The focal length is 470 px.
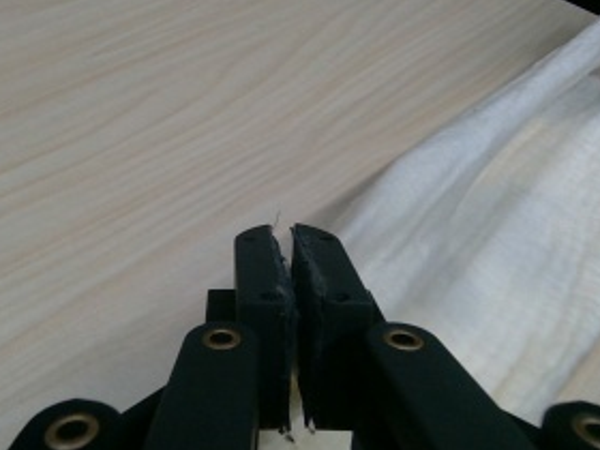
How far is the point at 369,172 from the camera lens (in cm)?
23.2

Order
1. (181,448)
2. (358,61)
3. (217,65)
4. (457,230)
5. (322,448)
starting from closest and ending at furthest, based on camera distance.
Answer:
(181,448), (322,448), (457,230), (217,65), (358,61)

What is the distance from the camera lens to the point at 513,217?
226 mm

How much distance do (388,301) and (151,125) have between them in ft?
0.47

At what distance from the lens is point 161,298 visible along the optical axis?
0.17 metres

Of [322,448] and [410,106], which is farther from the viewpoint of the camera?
[410,106]

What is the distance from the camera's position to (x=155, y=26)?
11.05 inches

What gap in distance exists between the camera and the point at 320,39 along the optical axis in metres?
0.30

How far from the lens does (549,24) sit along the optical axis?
0.34 m

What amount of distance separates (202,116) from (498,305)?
0.533 ft

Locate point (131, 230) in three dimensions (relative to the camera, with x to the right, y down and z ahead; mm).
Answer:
(-71, 2, 190)

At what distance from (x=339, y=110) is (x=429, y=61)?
80 mm

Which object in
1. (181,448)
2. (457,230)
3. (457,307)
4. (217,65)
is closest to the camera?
(181,448)

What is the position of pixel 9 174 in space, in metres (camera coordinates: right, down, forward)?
(-0.131, -0.023, 0.196)

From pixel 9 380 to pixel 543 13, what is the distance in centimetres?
39.4

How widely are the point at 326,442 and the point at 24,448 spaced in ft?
0.39

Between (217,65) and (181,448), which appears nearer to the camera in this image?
(181,448)

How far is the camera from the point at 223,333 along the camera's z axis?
2.85 inches

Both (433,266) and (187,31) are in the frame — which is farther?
(187,31)

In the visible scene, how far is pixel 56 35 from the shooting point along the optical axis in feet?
0.86

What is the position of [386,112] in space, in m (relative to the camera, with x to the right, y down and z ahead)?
(0.046, -0.061, 0.261)

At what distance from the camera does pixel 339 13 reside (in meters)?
0.32

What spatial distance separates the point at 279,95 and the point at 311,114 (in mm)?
22
